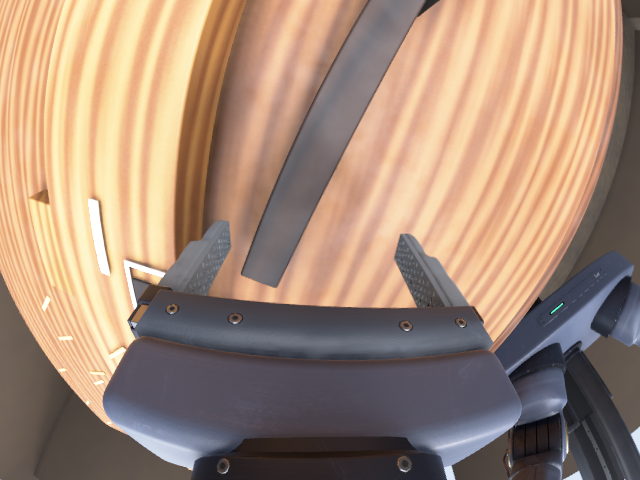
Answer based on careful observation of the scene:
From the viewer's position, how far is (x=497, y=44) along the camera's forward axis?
5.26 inches

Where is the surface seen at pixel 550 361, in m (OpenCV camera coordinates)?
(0.438, 0.231, 0.304)

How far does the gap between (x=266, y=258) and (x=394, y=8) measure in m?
0.184

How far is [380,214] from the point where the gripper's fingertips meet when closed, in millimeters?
73

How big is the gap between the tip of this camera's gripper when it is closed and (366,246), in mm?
74

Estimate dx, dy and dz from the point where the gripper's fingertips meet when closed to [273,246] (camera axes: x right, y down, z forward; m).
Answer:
(-0.028, 0.004, 0.008)

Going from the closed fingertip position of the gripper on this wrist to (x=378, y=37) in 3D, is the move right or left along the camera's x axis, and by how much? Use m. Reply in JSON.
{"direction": "right", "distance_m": 0.037}

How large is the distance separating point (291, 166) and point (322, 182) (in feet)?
0.069

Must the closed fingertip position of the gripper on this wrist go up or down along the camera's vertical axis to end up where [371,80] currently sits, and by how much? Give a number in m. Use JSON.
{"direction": "up", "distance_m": 0.091}

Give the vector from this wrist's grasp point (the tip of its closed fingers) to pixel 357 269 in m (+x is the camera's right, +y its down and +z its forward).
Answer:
(0.038, 0.027, 0.070)

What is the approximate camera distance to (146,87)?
0.094m

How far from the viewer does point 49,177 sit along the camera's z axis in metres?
0.108

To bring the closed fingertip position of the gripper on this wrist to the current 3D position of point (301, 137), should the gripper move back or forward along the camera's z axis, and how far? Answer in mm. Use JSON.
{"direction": "back", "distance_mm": 25}

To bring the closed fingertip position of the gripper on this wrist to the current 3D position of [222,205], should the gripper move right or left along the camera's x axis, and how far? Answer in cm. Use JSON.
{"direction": "left", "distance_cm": 7.8}

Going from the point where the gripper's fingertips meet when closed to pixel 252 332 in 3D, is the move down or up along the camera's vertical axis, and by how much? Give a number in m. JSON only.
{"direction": "down", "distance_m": 0.025}

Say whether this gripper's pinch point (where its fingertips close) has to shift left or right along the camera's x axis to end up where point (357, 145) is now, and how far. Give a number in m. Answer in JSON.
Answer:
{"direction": "right", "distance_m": 0.032}

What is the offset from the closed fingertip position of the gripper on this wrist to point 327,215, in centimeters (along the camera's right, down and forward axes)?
(1.0, -2.0, 4.4)

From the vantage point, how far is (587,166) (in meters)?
0.179

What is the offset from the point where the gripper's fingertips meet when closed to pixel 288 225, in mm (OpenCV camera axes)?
(-17, -10, 1)
